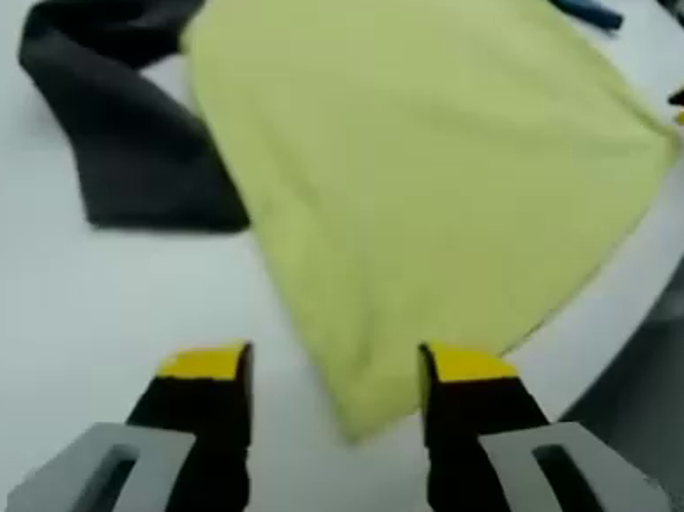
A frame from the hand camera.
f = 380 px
The distance between the lens and the surface at (472, 177) is twenty centimetres.
From the camera's viewpoint, the farther of the surface at (591, 4) and the surface at (513, 304) is the surface at (591, 4).
Along the camera's viewing axis, the surface at (158, 271) is sixteen centimetres out.
